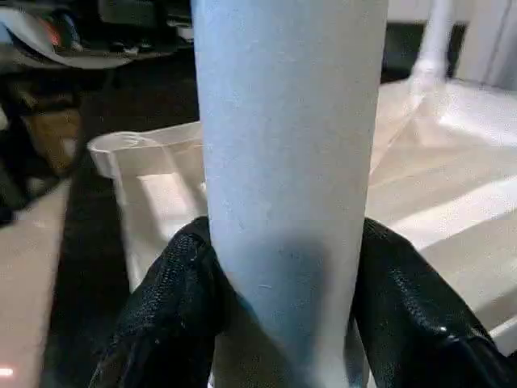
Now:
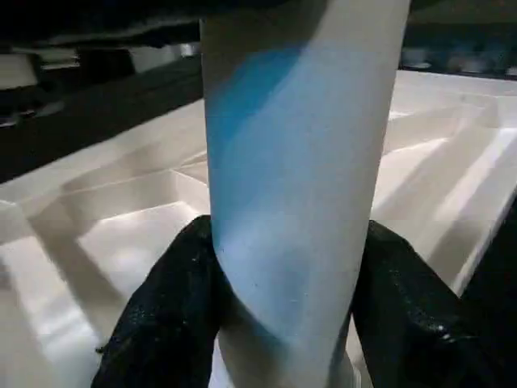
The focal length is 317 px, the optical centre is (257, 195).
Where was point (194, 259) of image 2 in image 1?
on the gripper
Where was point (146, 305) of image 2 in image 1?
on the gripper
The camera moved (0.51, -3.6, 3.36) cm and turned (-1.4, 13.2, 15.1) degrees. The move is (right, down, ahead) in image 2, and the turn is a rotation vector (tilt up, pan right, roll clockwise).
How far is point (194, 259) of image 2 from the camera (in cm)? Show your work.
Same point in image 1: it moves with the camera, so can't triangulate
Depth by eye ≈ 7.8 cm
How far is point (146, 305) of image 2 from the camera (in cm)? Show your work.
Same point in image 1: it moves with the camera, so can't triangulate
Depth by eye ≈ 6.5 cm
